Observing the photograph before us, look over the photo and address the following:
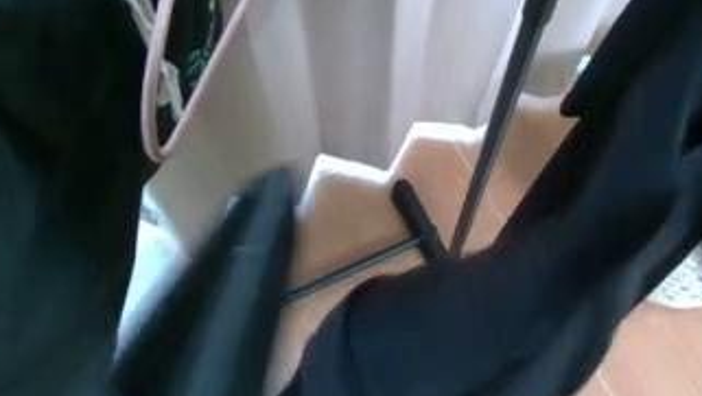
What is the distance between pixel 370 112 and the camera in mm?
1184

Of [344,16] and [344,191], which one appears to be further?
[344,191]

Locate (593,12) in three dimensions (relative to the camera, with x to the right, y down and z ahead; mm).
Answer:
(420, -323, 1201)

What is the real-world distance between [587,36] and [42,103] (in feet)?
3.60

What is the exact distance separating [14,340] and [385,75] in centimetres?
75.3

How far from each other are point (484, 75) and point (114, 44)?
0.92 metres

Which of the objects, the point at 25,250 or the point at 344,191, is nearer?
the point at 25,250

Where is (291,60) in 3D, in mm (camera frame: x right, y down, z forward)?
(-82, -198, 1058)

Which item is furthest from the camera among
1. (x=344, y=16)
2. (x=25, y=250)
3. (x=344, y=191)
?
(x=344, y=191)

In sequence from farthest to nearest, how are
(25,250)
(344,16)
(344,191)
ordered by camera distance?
(344,191), (344,16), (25,250)

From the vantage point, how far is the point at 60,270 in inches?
17.76

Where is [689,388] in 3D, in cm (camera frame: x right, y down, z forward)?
(60.1, 33.9, 119.2)

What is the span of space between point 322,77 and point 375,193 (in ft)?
1.05

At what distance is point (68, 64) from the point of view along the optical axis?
0.38m

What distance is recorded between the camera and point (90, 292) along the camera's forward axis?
499 millimetres

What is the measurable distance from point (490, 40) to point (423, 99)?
195 millimetres

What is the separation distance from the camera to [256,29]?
944 mm

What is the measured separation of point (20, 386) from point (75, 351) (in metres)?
0.04

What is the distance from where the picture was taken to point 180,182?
3.688ft

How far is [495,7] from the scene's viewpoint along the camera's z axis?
1.06 m

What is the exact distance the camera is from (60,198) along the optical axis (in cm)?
43.6

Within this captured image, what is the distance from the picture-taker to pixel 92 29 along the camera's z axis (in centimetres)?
37.6
